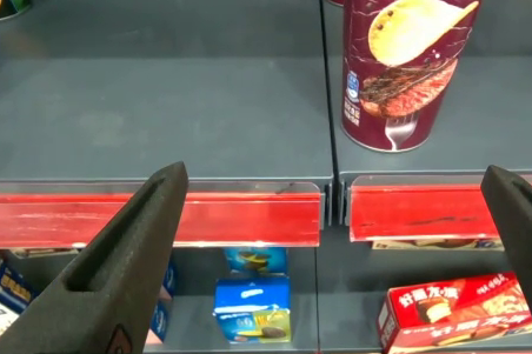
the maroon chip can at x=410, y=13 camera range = 18.6 cm
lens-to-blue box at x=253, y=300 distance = 45.9 cm
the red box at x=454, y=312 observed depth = 47.5 cm
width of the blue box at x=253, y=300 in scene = 8.8 cm
